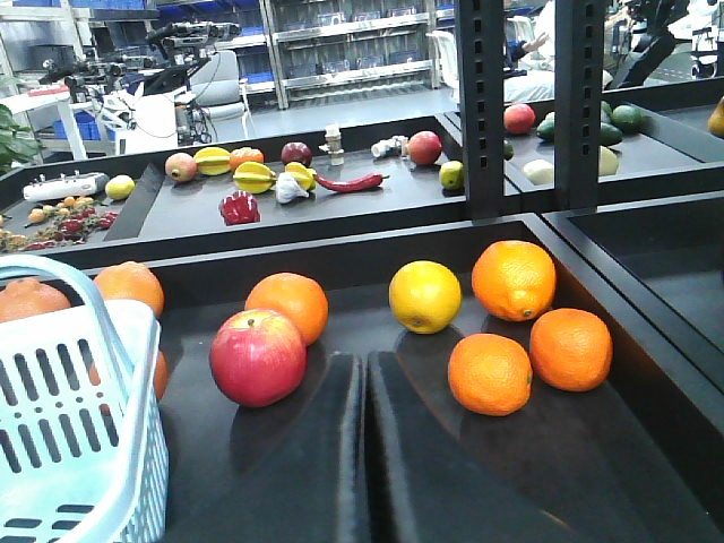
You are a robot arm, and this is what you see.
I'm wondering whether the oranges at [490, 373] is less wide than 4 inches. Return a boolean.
true
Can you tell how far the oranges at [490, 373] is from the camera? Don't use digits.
nineteen inches
